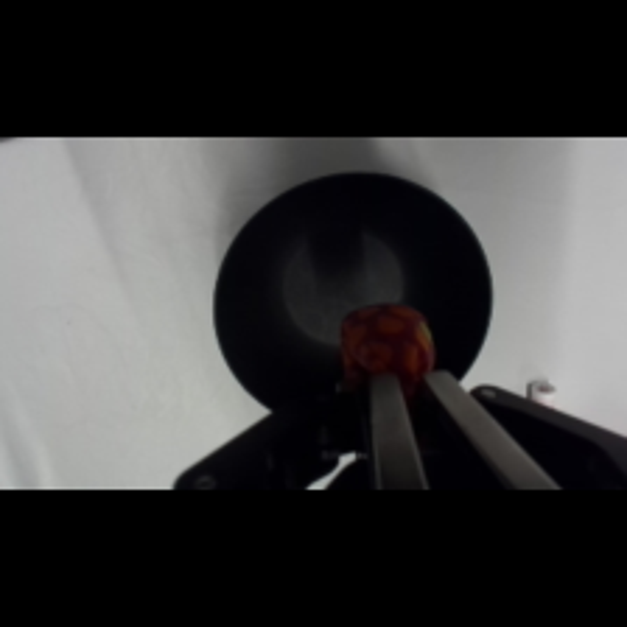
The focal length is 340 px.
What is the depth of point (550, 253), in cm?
26.1
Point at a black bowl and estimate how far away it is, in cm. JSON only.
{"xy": [328, 250], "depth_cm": 25.5}
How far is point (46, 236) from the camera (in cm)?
25.2
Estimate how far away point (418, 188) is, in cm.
18.5
